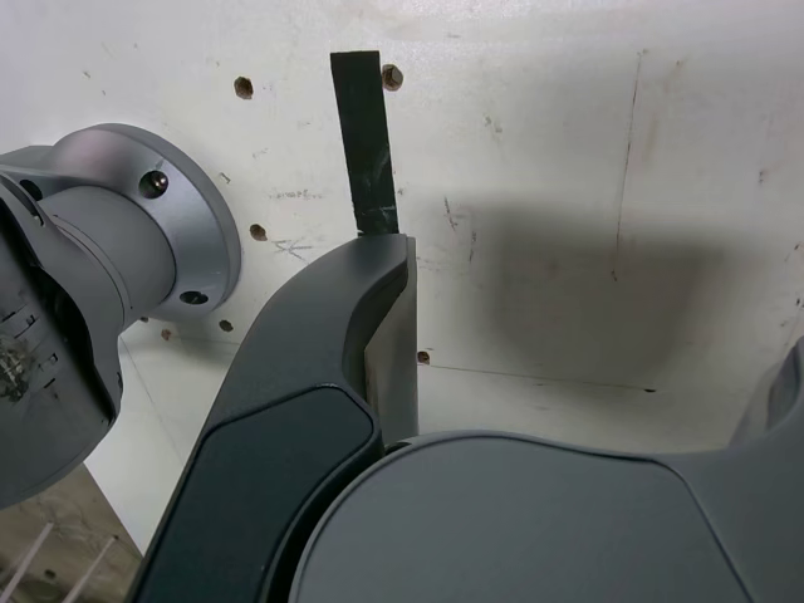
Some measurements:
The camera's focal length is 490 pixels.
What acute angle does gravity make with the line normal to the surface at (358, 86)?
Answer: 0 degrees
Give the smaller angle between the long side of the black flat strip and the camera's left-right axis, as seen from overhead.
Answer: 84 degrees
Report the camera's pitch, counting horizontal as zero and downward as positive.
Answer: 53 degrees
